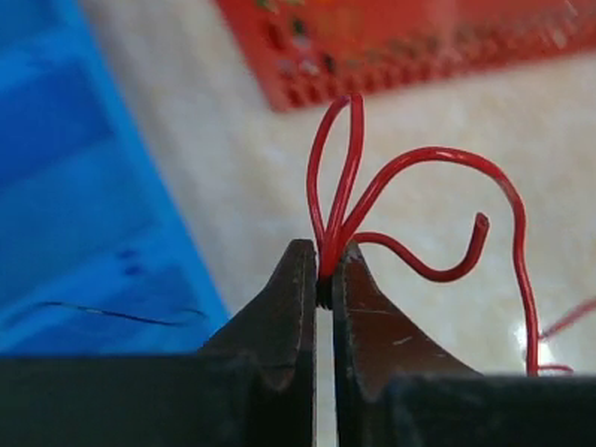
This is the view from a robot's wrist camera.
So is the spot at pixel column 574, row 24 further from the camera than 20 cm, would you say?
yes

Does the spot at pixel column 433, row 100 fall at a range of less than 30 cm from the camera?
no

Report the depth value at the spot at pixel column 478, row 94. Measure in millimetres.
470

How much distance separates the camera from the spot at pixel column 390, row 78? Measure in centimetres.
43.5

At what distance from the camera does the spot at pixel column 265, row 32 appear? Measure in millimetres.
330

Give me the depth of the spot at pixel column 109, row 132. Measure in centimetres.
46.7

